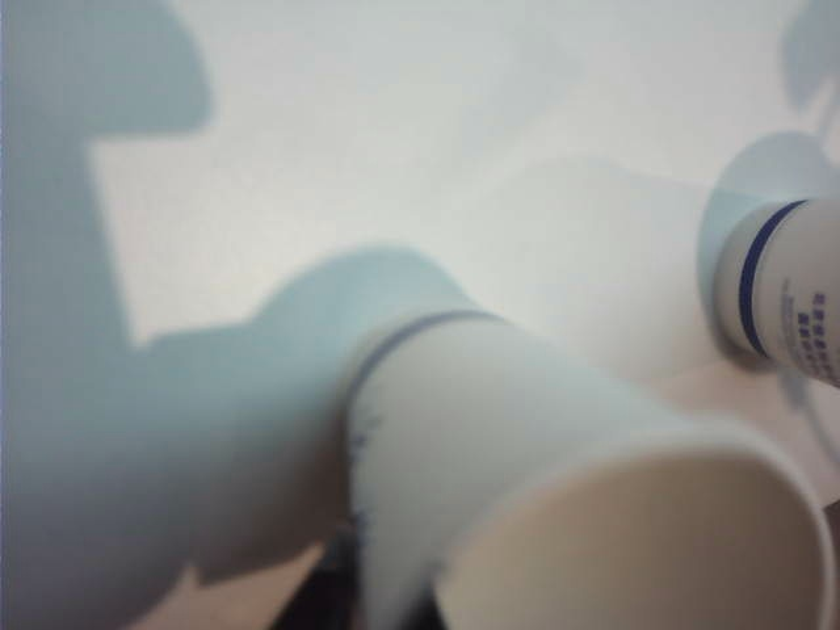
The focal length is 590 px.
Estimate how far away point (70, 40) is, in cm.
11.5
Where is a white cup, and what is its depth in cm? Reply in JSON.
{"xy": [777, 281], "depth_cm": 17.9}
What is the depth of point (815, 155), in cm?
21.1
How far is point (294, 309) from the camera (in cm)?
14.4
